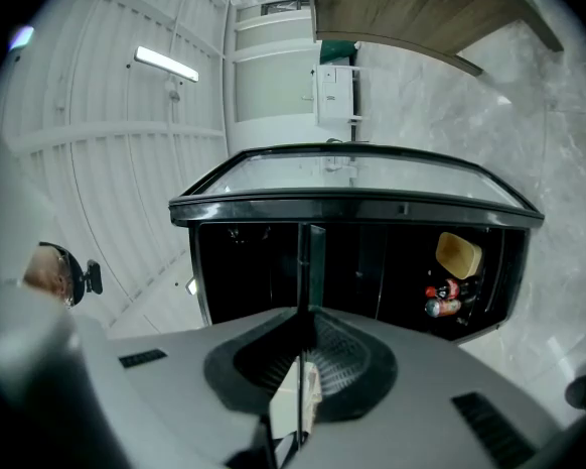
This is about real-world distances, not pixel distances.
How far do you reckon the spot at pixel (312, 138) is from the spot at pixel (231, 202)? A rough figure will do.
308 cm.
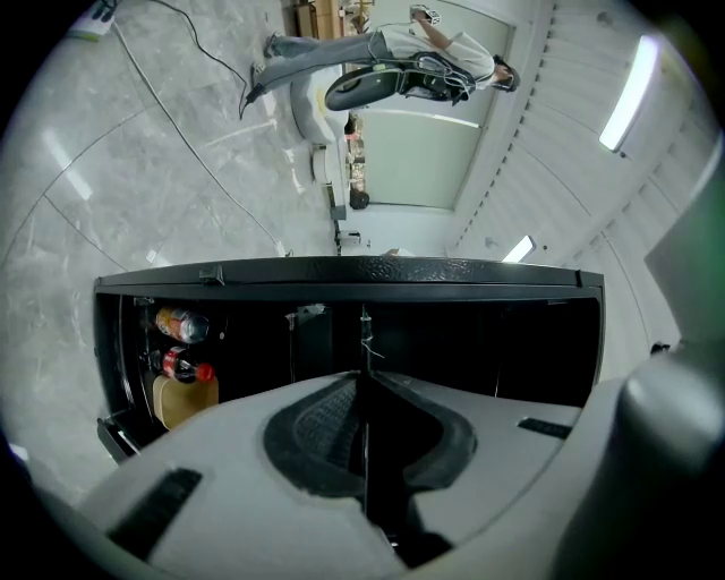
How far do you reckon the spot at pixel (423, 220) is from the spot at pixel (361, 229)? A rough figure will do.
131 cm.
